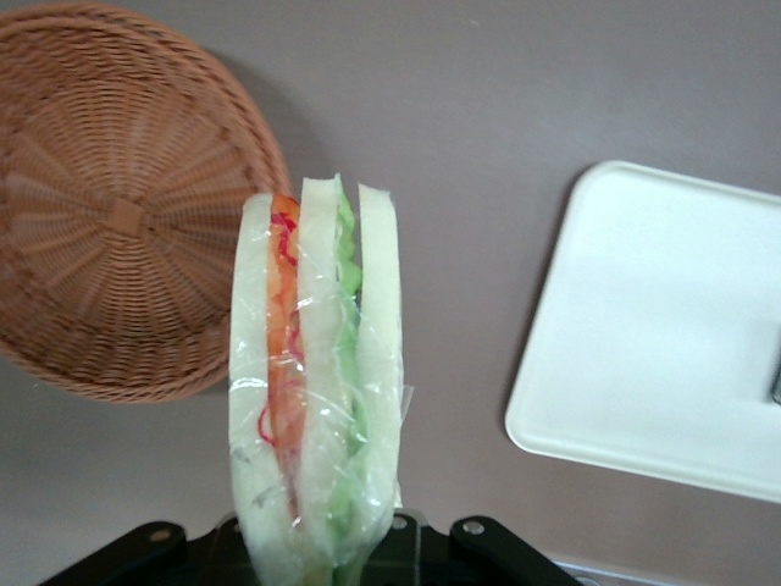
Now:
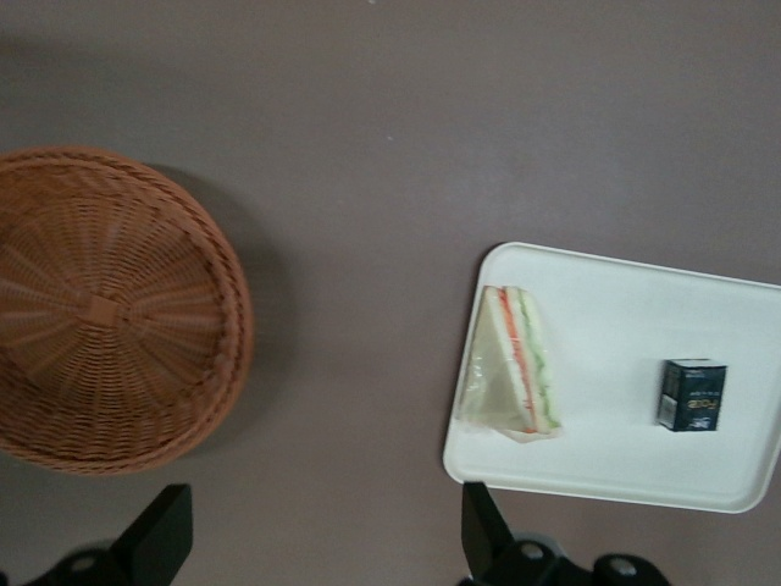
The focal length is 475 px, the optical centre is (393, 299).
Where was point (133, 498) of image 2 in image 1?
[156, 433]
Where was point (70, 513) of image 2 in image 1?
[90, 442]
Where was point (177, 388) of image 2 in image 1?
[206, 313]
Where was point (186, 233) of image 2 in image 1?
[224, 129]
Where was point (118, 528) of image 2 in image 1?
[140, 463]
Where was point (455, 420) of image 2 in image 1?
[524, 375]
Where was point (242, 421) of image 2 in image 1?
hidden
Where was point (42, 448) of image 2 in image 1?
[58, 367]
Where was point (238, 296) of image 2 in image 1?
hidden
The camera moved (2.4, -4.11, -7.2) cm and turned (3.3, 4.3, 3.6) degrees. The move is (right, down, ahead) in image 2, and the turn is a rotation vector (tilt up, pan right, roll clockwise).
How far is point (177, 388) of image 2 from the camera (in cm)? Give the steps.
Same point in image 1: (206, 313)
Lens distortion: small
With the camera's turn undone = (206, 313) rotated by (-3.3, -4.3, -3.6) degrees = (165, 355)
Shift in y = 355 - 388 = -33 px
Pixels from centre = 355 - 299 = 56 px
Depth = (focal length * move down - pixels from centre * move ahead) / shift = (475 * (-4.11) - 56 * (-7.2)) / (-33) = (-1952.25 - (-403.2)) / (-33) = -1549.05 / (-33) = 46.9 cm
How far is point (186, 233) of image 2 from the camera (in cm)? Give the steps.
Same point in image 1: (224, 129)
Lens distortion: small
With the camera's turn undone = (224, 129) rotated by (-3.3, -4.3, -3.6) degrees = (176, 167)
Shift in y = 167 - 233 = -66 px
Pixels from centre = 167 - 299 = -132 px
Depth = (focal length * move down - pixels from centre * move ahead) / shift = (475 * (-4.11) - (-132) * (-7.2)) / (-66) = (-1952.25 - 950.4) / (-66) = -2902.65 / (-66) = 44.0 cm
